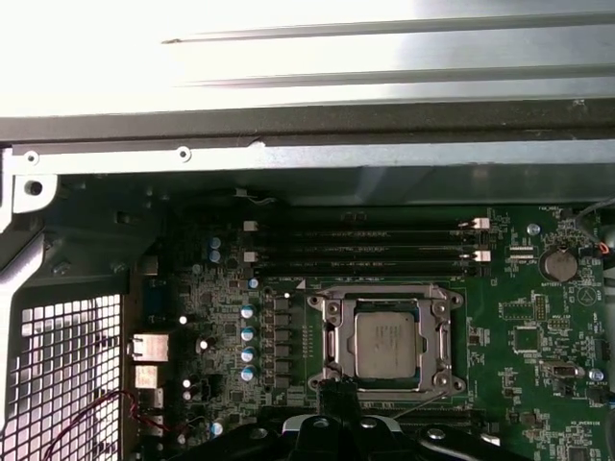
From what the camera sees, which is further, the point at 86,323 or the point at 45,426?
the point at 86,323

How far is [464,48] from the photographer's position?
27.9 cm

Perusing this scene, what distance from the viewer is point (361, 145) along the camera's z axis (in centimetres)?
11.2

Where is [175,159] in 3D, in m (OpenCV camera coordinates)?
(-0.040, -0.023, 0.117)

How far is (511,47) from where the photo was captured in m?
0.276

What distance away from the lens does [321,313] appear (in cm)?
25.7

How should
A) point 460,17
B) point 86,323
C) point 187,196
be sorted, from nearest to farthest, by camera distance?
point 86,323, point 187,196, point 460,17

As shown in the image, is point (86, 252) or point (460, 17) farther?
point (460, 17)

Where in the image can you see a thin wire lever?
(423, 401)

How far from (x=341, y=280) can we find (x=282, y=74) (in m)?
0.163

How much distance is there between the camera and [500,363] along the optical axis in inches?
9.75

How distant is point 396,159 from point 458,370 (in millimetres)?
191

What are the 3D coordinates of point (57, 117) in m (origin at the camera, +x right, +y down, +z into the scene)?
(-0.079, -0.038, 0.119)

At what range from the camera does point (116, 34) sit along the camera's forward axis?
303 millimetres

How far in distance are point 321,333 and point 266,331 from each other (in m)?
0.037

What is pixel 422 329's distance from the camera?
0.803ft

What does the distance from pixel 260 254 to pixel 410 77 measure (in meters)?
0.171

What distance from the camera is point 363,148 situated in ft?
0.368
